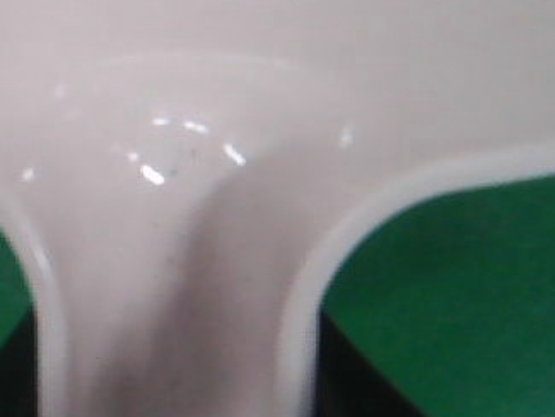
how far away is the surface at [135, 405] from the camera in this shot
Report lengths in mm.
I'd estimate 91mm.
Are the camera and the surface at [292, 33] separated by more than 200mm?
No.
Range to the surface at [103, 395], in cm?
About 9.2cm from the camera.
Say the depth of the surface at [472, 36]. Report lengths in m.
The camera is 0.116m from the surface at [472, 36].
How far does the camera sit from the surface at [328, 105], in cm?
Its depth is about 11.8cm.
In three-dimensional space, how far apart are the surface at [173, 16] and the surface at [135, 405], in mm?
About 75mm apart.
